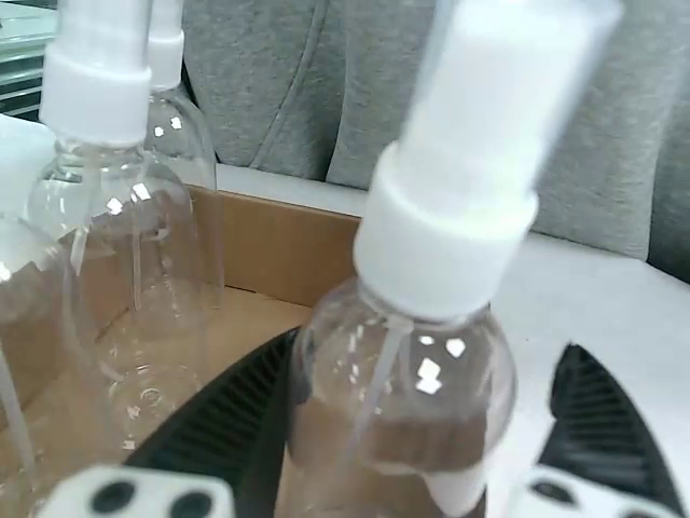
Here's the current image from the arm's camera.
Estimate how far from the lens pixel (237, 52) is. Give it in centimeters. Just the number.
35.3
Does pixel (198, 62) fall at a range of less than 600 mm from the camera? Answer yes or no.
yes
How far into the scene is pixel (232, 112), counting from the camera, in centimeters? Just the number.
38.9
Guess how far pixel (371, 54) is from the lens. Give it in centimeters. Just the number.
30.8
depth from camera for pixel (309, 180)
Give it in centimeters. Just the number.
42.1
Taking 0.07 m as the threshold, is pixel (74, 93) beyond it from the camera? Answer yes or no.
yes
